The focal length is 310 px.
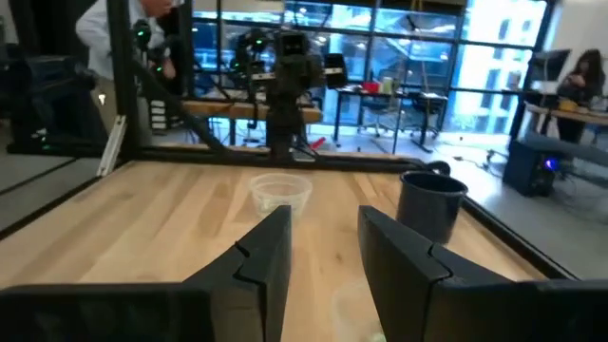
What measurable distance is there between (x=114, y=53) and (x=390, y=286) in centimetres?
77.9

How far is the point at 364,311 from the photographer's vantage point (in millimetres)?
331

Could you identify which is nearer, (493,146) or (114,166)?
(114,166)

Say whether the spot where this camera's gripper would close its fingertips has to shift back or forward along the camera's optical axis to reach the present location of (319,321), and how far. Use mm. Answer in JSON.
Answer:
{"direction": "forward", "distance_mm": 203}

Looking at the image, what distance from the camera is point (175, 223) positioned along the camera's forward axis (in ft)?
1.555

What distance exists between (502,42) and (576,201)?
2367 millimetres

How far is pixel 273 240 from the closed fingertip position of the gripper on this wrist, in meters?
0.036

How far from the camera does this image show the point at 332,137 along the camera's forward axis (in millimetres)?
4142

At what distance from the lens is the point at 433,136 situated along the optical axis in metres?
4.453

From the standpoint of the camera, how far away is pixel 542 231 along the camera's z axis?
2.429m

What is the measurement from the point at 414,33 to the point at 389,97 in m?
0.890

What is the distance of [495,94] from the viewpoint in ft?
14.194

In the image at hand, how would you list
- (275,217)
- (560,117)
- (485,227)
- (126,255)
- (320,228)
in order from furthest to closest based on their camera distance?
(560,117) → (485,227) → (320,228) → (126,255) → (275,217)

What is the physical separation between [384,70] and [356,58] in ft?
1.346

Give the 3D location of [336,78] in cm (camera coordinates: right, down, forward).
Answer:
(6.6, -17.5, 59.4)

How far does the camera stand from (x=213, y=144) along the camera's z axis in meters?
0.753

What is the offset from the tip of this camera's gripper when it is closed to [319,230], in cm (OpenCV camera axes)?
(1.7, 7.7, 38.1)

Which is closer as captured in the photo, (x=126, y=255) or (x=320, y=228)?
(x=126, y=255)

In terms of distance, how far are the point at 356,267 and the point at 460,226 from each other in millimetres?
244

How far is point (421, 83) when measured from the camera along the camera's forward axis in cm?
422.6

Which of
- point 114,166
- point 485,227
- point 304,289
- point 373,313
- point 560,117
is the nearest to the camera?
point 373,313

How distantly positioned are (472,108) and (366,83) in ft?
5.384

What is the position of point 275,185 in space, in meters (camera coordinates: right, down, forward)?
(-0.050, 0.029, 0.570)

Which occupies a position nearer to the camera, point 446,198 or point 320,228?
point 446,198

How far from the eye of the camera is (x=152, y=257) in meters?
0.391

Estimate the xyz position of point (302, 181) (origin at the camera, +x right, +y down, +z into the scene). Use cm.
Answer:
(0.1, 2.1, 54.4)

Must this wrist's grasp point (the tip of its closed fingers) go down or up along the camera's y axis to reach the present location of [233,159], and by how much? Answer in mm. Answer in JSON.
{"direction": "up", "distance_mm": 44}
